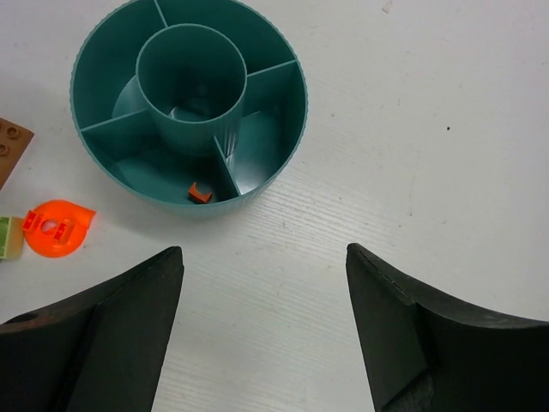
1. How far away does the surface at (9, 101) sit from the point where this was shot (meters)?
0.285 m
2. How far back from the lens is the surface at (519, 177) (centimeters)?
36.4 cm
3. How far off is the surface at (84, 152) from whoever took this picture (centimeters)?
28.9 cm
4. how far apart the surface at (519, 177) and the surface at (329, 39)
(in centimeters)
25.2 cm
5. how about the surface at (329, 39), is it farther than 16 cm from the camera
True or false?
true
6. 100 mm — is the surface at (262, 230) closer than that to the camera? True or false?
false
